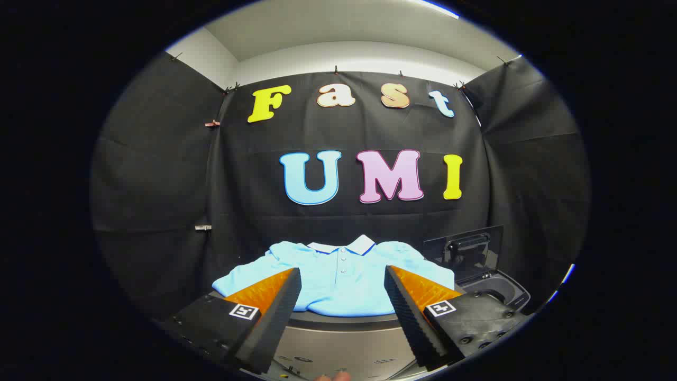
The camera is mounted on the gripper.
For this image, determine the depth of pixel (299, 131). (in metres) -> 0.871
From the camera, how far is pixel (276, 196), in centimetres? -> 85.6
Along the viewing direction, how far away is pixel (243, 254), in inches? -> 32.9
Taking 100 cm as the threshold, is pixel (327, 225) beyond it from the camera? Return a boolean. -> false
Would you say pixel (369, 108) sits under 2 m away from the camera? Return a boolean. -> true
